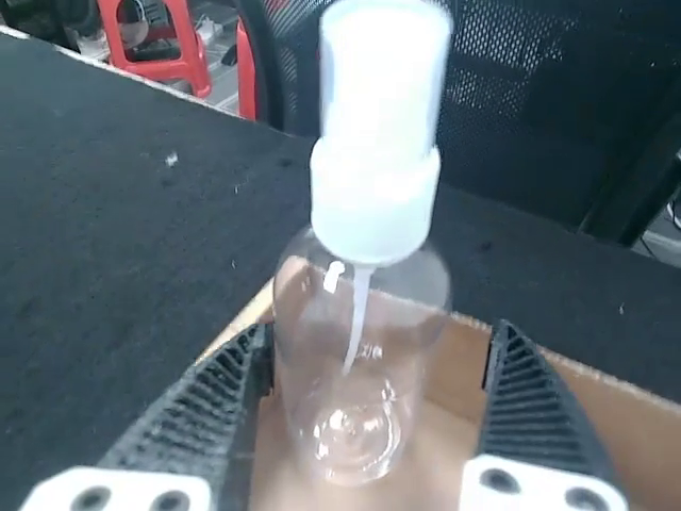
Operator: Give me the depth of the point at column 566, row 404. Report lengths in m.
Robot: 0.097 m.
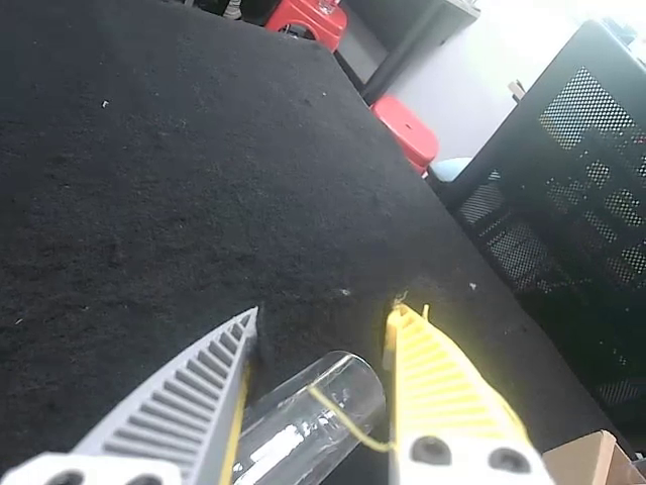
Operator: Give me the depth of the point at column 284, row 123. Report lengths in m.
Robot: 0.366 m.
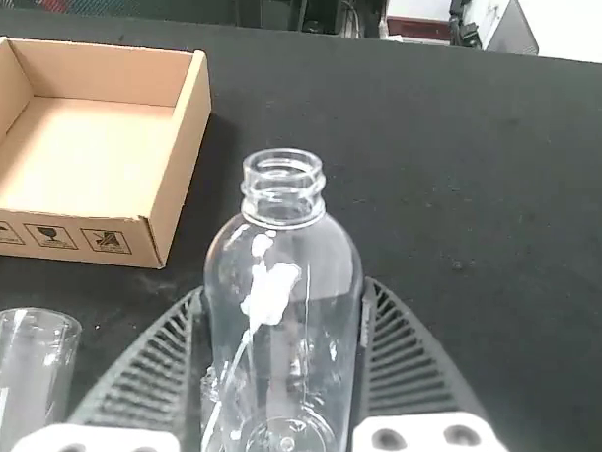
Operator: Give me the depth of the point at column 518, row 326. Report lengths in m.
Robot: 0.249 m.
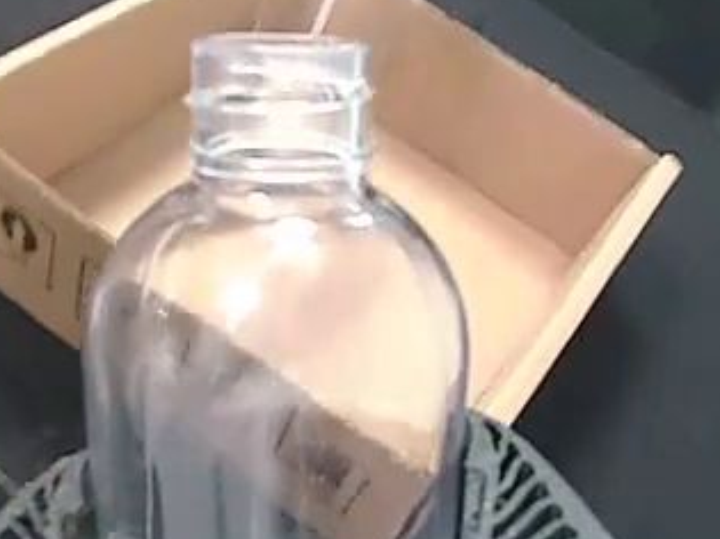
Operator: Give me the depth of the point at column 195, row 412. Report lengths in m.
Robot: 0.103 m.
